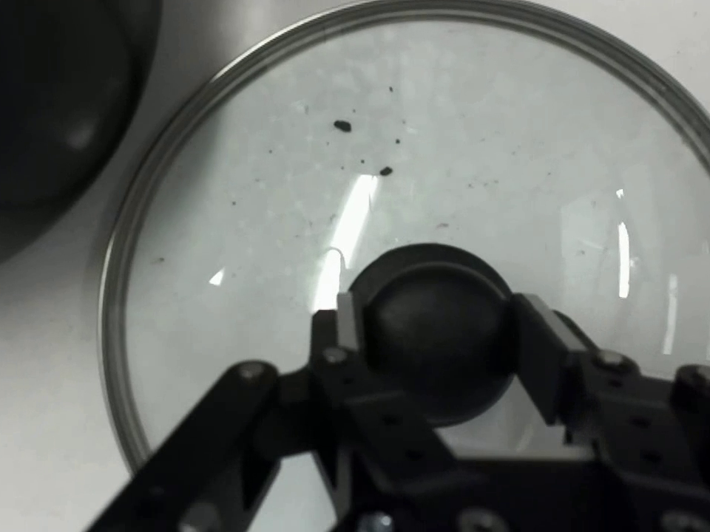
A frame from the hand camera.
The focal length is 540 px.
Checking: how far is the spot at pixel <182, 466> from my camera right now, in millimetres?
89
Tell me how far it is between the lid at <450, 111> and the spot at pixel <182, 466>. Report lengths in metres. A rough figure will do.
0.17
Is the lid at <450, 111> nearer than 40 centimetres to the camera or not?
Yes
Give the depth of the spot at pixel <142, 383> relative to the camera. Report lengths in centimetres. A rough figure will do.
22
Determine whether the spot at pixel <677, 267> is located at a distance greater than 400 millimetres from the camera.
No
